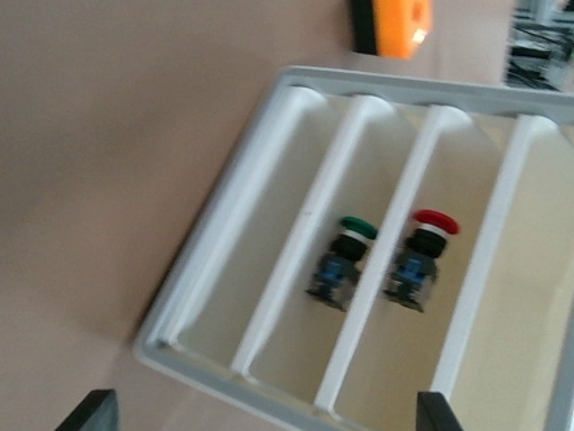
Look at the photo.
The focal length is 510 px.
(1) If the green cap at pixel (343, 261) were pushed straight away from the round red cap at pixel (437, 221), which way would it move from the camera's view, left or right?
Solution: left
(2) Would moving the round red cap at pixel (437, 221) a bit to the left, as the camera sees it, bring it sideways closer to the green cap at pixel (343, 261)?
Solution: yes
